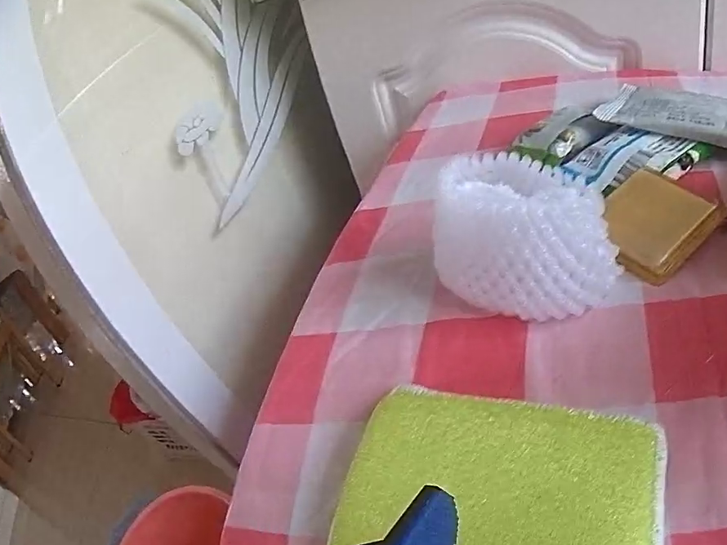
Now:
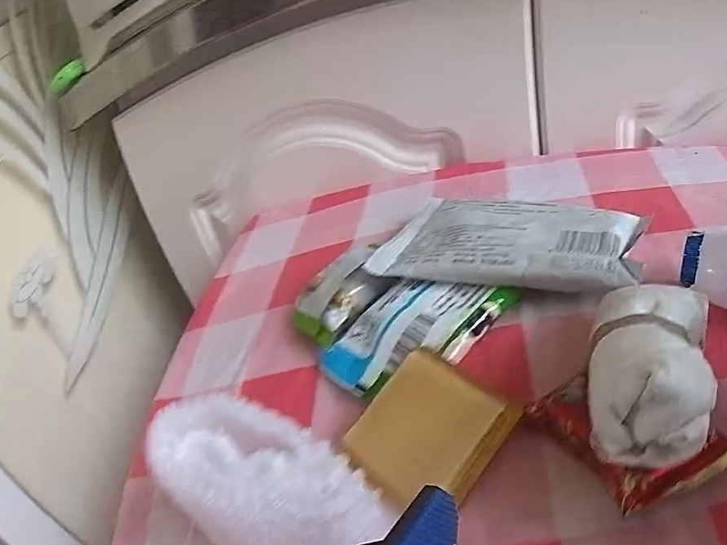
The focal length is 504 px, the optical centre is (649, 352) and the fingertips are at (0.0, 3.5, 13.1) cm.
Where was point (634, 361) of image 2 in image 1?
out of view
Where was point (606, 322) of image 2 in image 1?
out of view
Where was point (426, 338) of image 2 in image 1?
[647, 164]
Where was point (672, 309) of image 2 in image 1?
out of view
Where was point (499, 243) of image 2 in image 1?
[701, 111]
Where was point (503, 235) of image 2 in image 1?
[702, 108]
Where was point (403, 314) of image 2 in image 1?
[625, 150]
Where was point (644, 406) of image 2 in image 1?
out of view
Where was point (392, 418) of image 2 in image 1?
[627, 206]
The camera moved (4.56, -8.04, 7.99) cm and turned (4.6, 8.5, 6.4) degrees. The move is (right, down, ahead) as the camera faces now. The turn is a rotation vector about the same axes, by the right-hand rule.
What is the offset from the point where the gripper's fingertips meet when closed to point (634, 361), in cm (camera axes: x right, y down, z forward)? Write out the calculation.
Same point in image 1: out of view, so can't triangulate
Estimated depth ≈ 16.1 cm
Right of the camera = (x - centre x) · depth / focal length = (634 - 649) · 16.1 / 504 = -0.5 cm
Down from the camera = (y - centre y) · depth / focal length = (361 - 352) · 16.1 / 504 = 0.3 cm
Offset = (right, down, depth) - fingertips = (-0.5, 0.3, 16.1) - (0.0, 3.5, 13.1) = (-0.5, -3.2, 3.0) cm
If I closed now, would that point be between the fingertips? no
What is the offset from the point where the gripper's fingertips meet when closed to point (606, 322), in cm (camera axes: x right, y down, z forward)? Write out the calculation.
Same point in image 1: out of view, so can't triangulate
Estimated depth ≈ 20.1 cm
Right of the camera = (x - centre x) · depth / focal length = (606 - 649) · 20.1 / 504 = -1.7 cm
Down from the camera = (y - centre y) · depth / focal length = (322 - 352) · 20.1 / 504 = -1.2 cm
Offset = (right, down, depth) - fingertips = (-1.7, -1.2, 20.1) - (0.0, 3.5, 13.1) = (-1.7, -4.7, 7.0) cm
If I closed now, would that point be between the fingertips? no
